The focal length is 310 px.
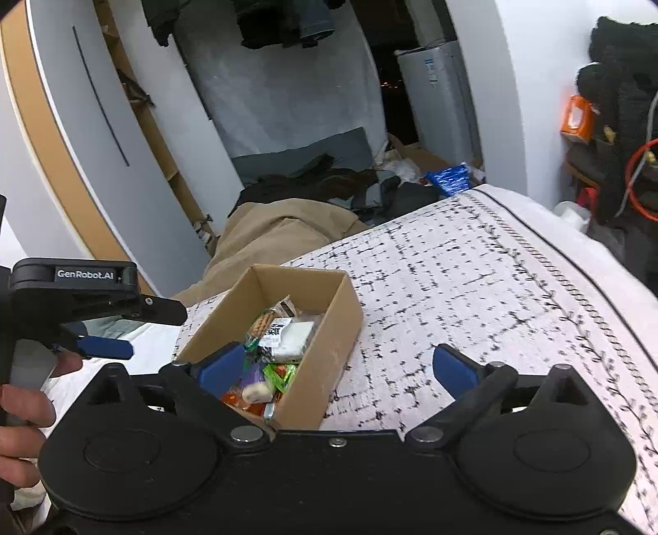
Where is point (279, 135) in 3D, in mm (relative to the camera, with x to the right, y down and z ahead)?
(-367, -857, 1796)

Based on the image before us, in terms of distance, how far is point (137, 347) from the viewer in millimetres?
537

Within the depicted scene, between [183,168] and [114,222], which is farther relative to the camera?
[183,168]

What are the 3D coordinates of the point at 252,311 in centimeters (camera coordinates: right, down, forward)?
(-12.3, 6.0, 43.0)

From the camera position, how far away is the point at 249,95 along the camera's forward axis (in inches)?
63.08

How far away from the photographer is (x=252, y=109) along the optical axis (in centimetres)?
165.9

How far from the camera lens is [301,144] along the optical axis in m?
1.861

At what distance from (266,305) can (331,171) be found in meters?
1.461

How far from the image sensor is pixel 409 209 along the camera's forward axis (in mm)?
1400

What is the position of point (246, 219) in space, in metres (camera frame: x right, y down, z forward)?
(-0.327, -0.181, 1.055)

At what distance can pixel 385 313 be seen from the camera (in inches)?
16.51

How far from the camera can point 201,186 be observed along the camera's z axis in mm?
1737

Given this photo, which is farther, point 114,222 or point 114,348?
point 114,222

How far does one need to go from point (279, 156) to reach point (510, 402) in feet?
6.430

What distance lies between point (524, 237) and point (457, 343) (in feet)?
0.727

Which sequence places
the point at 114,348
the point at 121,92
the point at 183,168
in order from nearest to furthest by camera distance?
the point at 114,348, the point at 121,92, the point at 183,168

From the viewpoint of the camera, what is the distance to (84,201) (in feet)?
2.426

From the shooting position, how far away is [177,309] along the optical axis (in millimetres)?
189

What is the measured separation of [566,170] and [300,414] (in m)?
1.067

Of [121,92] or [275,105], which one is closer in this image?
[121,92]

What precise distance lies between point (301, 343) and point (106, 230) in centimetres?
92.2

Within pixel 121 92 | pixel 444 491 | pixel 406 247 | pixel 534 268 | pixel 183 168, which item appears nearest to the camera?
pixel 444 491

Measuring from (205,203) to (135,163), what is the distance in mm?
715
